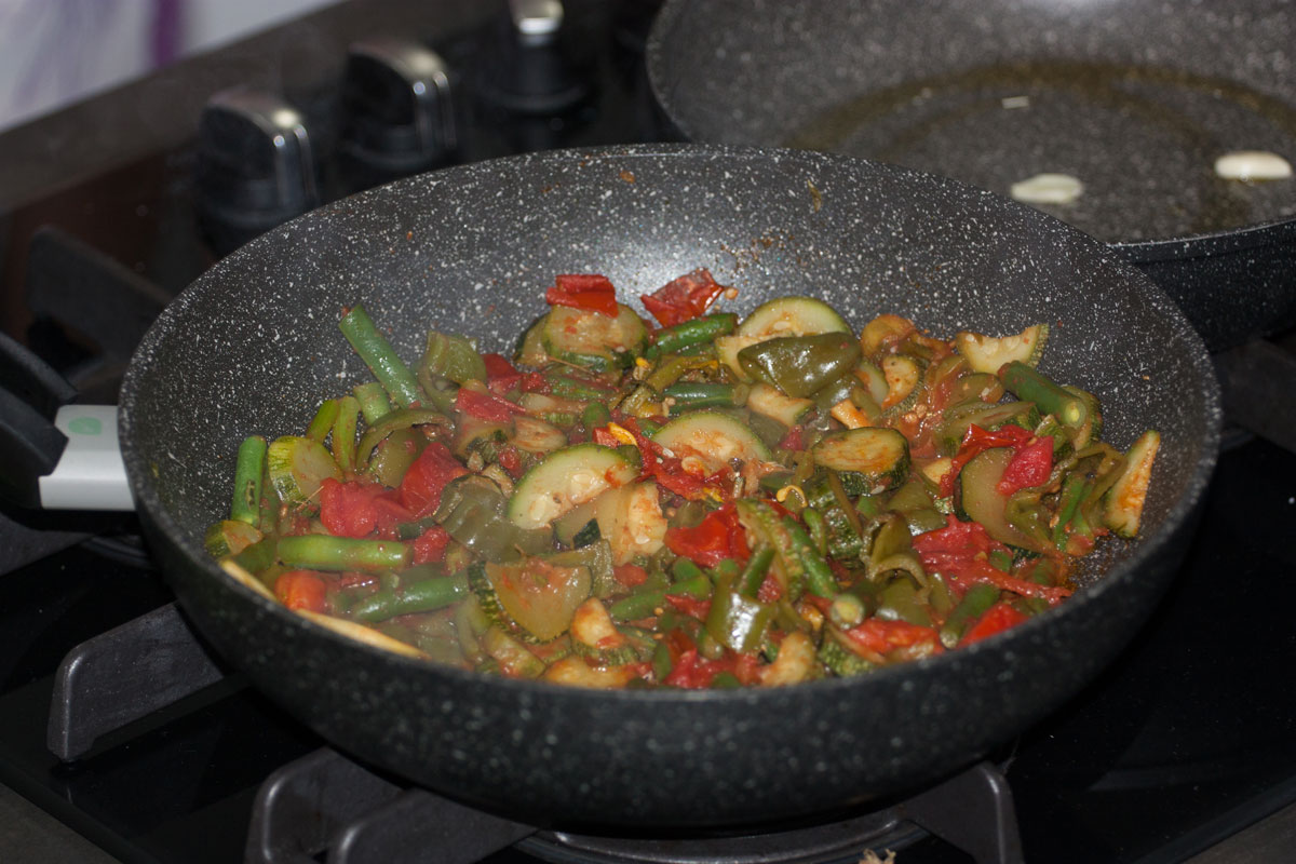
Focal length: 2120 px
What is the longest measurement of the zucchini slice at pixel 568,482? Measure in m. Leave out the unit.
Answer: 0.034
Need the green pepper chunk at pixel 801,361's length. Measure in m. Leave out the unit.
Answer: 0.033
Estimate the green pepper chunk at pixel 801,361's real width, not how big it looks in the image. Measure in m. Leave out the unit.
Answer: 0.017
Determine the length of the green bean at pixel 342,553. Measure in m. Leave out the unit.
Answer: 0.034
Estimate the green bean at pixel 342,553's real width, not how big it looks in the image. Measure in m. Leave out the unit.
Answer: 0.008
